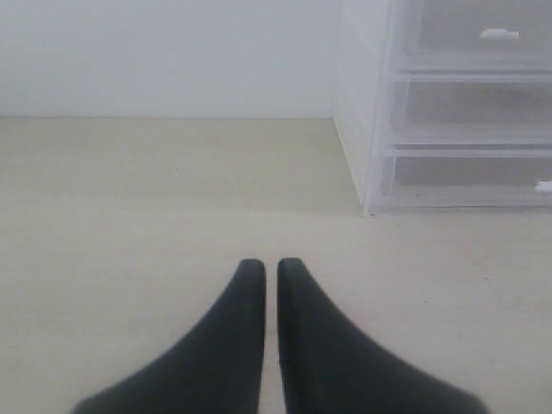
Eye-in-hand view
From this vantage point, how far off is the spot at pixel (x=467, y=211), in millimeters? Answer: 485mm
Is the cabinet at (x=370, y=120) less than 280mm away from where the picture was taken? Yes or no? Answer: no
